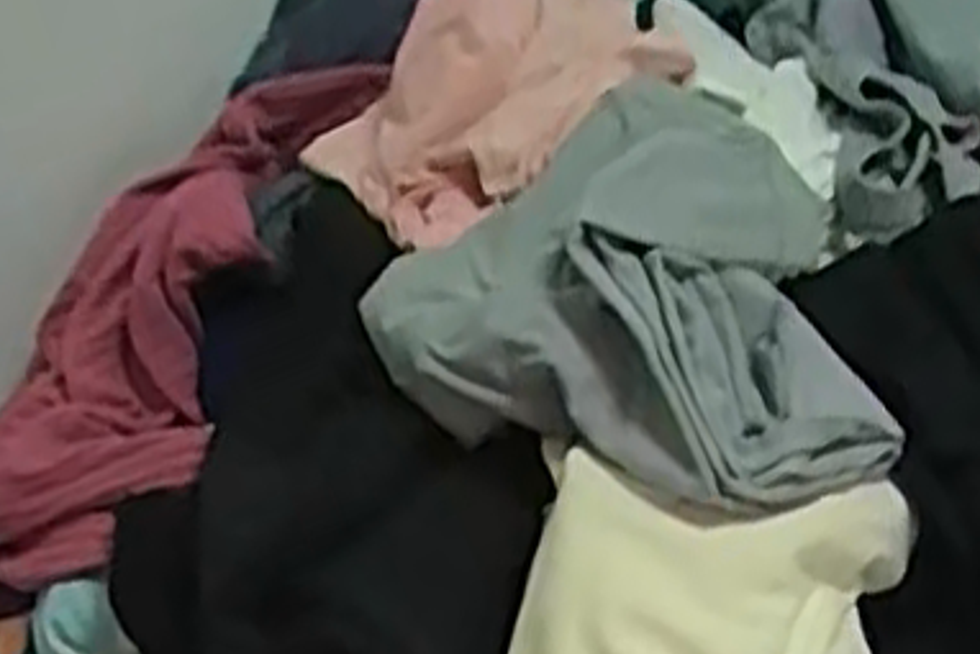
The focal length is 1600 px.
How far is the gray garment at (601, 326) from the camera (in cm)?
93.3
